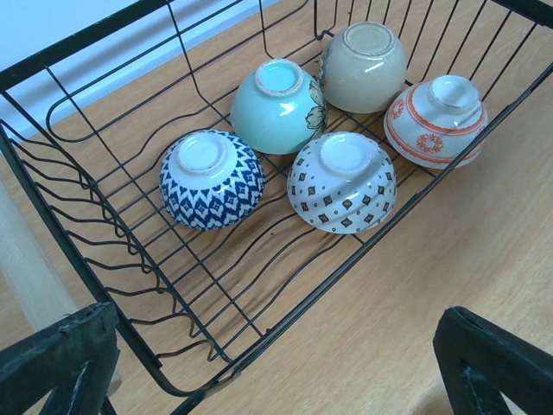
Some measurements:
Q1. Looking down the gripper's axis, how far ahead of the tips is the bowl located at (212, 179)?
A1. To be level with the bowl located at (212, 179), the gripper must still advance 9.0 inches.

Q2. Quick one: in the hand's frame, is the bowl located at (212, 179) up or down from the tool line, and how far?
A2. The up/down move of the end effector in its own frame that lines it up with the bowl located at (212, 179) is 1.9 inches down.

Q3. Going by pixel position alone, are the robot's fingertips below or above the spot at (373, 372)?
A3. In the picture, the robot's fingertips are above the spot at (373, 372).

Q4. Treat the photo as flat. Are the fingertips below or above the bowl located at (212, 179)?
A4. The fingertips appear below the bowl located at (212, 179) in the photo.

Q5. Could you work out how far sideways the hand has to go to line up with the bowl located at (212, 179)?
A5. Compared with the fingertips, the bowl located at (212, 179) sits off to the side by 2.5 inches to the left.

